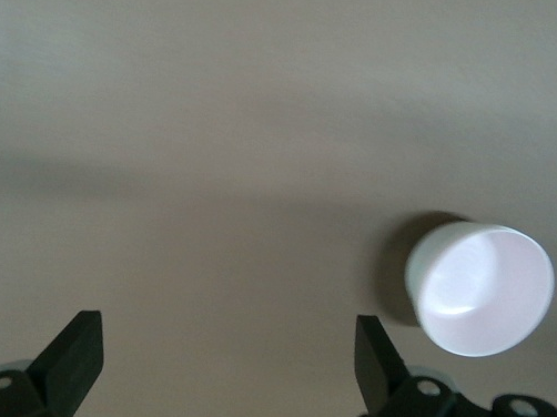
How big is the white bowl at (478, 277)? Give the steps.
True span ≈ 12.3 cm
Edge pixels: (406, 282), (551, 298)
Apparent span = √((551 - 406)² + (298 - 282)²) = 146 px
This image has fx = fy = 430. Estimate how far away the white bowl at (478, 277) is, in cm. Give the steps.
Depth = focal length × true span / apparent span = 430 × 12.3 / 146 = 36.2 cm
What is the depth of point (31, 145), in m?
0.341
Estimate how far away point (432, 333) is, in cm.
35.8
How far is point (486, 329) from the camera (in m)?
0.387
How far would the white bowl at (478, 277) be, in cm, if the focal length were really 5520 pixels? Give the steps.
Depth = focal length × true span / apparent span = 5520 × 12.3 / 146 = 465.0 cm
